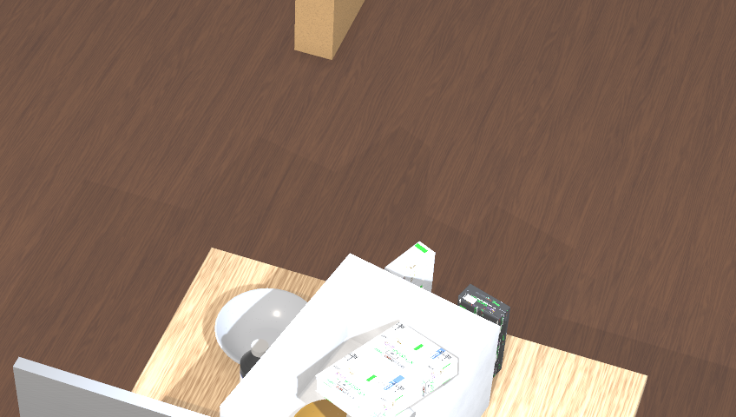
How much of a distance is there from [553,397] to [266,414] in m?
0.522

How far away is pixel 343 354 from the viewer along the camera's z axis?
346.9 centimetres

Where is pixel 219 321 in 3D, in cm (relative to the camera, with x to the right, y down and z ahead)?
(-26.8, 20.3, 345.3)

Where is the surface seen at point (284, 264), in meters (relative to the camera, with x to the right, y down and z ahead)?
(-0.203, 0.135, 4.632)

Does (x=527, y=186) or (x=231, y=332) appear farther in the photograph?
(x=527, y=186)

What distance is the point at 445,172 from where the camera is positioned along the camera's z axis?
4.869 metres

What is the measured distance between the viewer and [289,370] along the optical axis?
3.303 meters

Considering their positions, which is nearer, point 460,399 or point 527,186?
point 460,399

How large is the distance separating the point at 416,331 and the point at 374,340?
0.115 meters

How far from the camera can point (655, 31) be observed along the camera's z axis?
5.276 m

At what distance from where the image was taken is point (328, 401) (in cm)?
333.4

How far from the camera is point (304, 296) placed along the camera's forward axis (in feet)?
11.688

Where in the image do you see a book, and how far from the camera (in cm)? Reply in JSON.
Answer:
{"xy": [386, 373], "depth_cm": 321.6}

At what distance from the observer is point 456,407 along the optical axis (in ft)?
10.565

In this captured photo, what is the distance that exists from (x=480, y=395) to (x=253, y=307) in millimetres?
466

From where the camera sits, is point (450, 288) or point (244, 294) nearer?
point (244, 294)

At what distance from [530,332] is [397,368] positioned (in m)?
1.334

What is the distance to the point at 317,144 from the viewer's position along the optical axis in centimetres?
491.9
